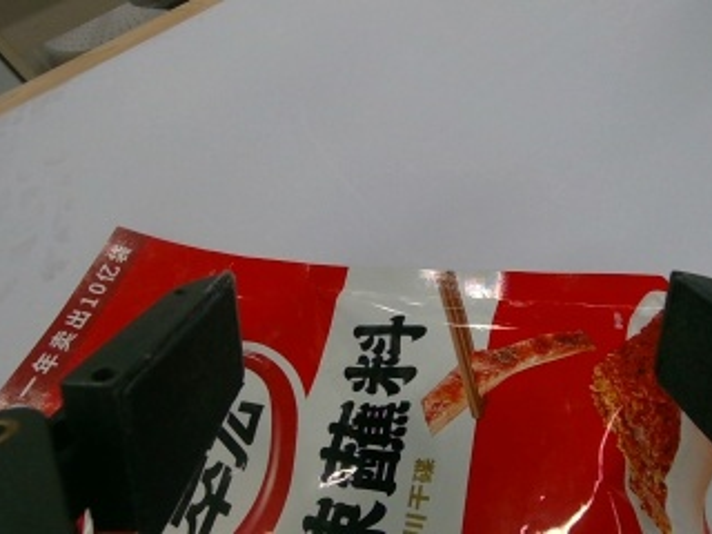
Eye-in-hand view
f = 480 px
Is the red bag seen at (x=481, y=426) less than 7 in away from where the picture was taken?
Yep.
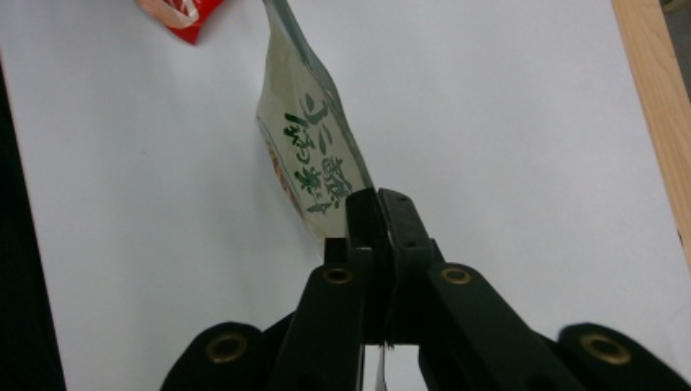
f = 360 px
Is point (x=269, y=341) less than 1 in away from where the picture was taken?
Nope.
